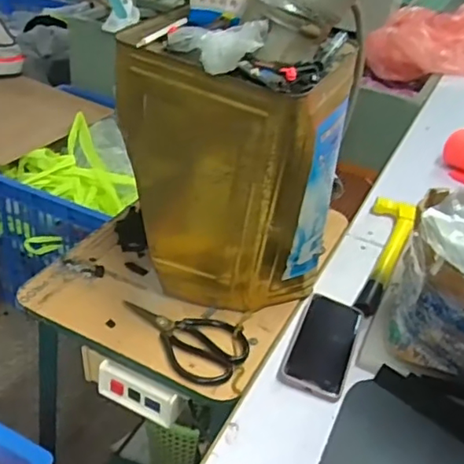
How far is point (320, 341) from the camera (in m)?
0.741
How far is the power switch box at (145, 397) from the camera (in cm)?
71.7
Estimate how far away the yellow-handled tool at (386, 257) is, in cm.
90.3
